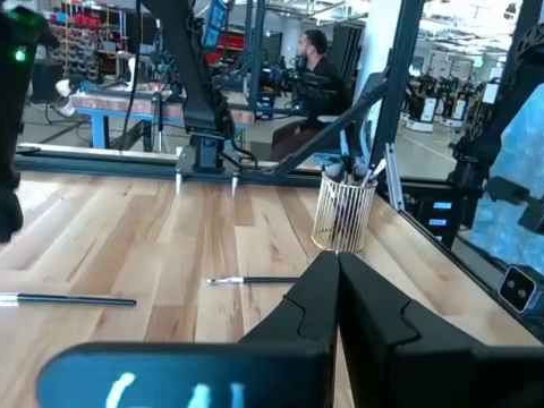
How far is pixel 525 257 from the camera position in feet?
7.21

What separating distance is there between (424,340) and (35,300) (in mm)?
406

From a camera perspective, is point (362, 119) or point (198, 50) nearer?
point (198, 50)

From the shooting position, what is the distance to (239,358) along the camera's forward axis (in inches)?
1.35

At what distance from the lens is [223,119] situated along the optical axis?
2.363 feet

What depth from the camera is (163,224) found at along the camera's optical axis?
0.55m

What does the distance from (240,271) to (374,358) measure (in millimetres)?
390

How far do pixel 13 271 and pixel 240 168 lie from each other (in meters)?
0.43

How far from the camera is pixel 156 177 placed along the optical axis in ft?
2.41

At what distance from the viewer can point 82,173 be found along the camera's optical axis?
2.318 feet

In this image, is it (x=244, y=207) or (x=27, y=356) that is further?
(x=244, y=207)

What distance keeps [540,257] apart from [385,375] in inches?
104.29

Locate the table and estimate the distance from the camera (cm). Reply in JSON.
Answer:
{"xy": [272, 240], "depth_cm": 53.4}

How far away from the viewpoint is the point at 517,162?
2.30 meters

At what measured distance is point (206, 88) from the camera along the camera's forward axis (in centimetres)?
64.4

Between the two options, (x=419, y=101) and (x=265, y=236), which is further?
(x=419, y=101)

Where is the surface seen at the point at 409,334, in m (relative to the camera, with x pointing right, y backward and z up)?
(0.023, -0.058, -0.022)

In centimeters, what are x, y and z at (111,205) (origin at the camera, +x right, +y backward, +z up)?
(-24.5, -59.1, -0.3)
